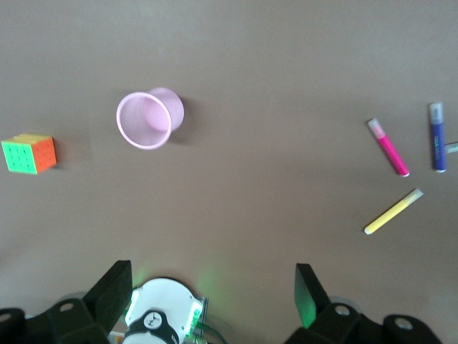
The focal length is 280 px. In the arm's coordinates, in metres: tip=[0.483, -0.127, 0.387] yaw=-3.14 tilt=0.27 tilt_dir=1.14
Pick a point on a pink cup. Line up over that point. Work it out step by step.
Pink cup: pixel (150, 115)
Spot straight below the gripper: (248, 140)
Error right in the image: about -0.185 m
Error up in the image: about 0.050 m
Image right, in the arm's axes = (cos(yaw), sin(yaw)) = (cos(-3.14), sin(-3.14)) = (-1.000, -0.002)
Image up, in the arm's axes = (-sin(yaw), cos(yaw)) = (0.002, -1.000)
Move = error right * image right + error up * image up = -0.185 * (-1.000, -0.002) + 0.050 * (0.002, -1.000) = (0.185, -0.050) m
New position = tip + move = (0.483, -0.127) + (0.185, -0.050) = (0.668, -0.177) m
Distance to move = sqrt(0.185^2 + (-0.050)^2) = 0.192 m
Lined up to begin with (within 0.02 m)? 0.192 >= 0.02, so no
